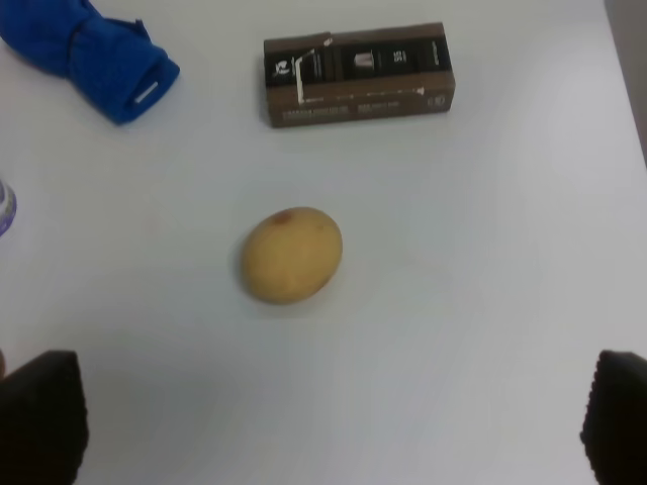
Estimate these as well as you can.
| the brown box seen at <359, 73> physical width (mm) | 68 |
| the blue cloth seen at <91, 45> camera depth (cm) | 48 |
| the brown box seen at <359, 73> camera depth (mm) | 474 |
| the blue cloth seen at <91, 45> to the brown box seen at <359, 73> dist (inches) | 8 |
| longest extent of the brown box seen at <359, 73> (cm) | 14 |
